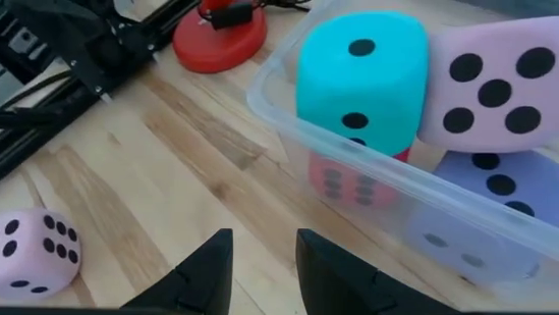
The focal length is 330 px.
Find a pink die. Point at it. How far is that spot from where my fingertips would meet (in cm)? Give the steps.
Where the fingertips would meet: pixel (265, 240), depth ≈ 10.9 cm
Pink die: pixel (25, 255), depth ≈ 32.6 cm
Forward = object depth - fingertip depth = 32.6 - 10.9 = 21.7 cm
Right of the fingertips ≈ -21.6 cm
Down from the fingertips ≈ 5.2 cm
Straight-line distance = √(forward² + right² + down²) = √(21.7² + (-21.6)² + 5.2²) = 31.1 cm
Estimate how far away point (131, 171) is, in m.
0.44
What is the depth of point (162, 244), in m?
0.38
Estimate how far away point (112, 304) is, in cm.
35.8
